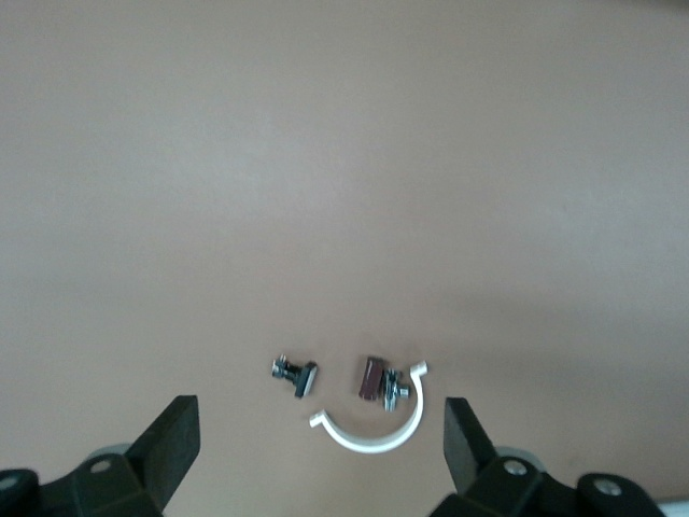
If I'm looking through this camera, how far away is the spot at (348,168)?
61.4 centimetres
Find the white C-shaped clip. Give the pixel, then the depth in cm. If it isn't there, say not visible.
(371,445), 64.1 centimetres
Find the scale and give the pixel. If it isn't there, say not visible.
not visible
